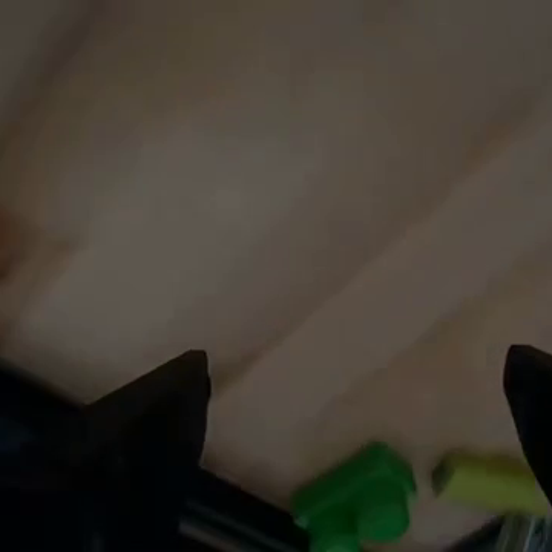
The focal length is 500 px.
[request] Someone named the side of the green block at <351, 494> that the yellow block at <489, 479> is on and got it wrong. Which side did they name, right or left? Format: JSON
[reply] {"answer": "left"}
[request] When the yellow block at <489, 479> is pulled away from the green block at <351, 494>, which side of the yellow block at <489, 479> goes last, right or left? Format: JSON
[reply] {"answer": "left"}
